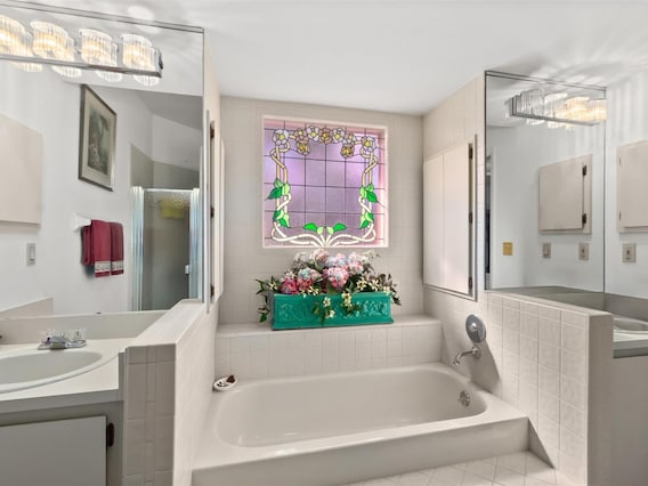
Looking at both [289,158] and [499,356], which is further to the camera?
[289,158]

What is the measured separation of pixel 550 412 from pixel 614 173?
1.56 meters

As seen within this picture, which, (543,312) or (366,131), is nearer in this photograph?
(543,312)

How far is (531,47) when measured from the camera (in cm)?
171

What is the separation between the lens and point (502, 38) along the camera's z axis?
1.63 meters

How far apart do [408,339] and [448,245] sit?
0.72 m

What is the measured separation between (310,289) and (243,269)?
0.53 m

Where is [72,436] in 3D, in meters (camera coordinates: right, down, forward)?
(-0.77, 0.59, 1.06)

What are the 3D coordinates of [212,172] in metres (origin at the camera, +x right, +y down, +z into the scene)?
(-0.59, -0.38, 1.82)

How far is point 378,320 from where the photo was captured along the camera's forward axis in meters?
2.33

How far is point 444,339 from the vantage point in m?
2.40

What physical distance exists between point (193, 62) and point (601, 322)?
2219mm

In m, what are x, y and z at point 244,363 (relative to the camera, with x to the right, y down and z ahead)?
(-0.50, 0.77, 2.15)

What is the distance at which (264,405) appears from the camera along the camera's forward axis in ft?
6.84

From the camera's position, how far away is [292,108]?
2489 millimetres

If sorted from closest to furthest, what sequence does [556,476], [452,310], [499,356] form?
1. [556,476]
2. [499,356]
3. [452,310]

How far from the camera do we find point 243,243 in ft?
7.95

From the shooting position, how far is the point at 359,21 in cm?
153

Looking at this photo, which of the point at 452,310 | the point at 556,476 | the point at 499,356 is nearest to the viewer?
the point at 556,476

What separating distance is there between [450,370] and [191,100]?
2.29 metres

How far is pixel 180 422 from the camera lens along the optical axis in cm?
116

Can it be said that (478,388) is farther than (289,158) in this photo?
No

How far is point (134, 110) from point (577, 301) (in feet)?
9.05
